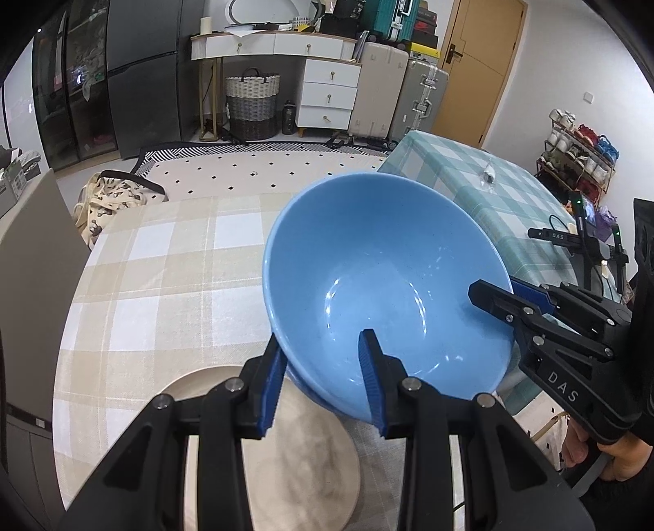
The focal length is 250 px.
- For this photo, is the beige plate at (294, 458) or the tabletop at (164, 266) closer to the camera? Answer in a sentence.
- Looking at the beige plate at (294, 458) and the tabletop at (164, 266), the camera sits closer to the beige plate.
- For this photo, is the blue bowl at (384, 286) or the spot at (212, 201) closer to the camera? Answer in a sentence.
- Looking at the blue bowl at (384, 286) and the spot at (212, 201), the camera sits closer to the blue bowl at (384, 286).
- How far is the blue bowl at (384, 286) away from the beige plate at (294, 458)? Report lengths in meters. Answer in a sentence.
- The Euclidean distance from the blue bowl at (384, 286) to the beige plate at (294, 458) measures 0.175 m.
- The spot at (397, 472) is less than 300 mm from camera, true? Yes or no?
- yes
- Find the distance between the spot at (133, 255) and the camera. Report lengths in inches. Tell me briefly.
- The spot at (133, 255) sits 11.9 in from the camera.
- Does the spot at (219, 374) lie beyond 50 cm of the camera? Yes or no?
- no
